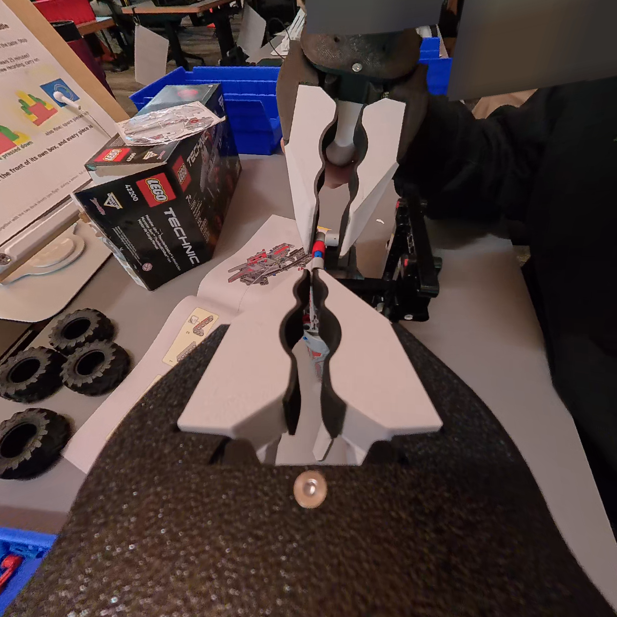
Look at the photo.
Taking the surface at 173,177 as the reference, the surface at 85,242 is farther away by 131 millimetres.
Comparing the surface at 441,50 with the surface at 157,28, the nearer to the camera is the surface at 441,50.
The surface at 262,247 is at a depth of 407 millimetres.
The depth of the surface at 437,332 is 307 millimetres.
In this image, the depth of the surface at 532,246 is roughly 306 millimetres.
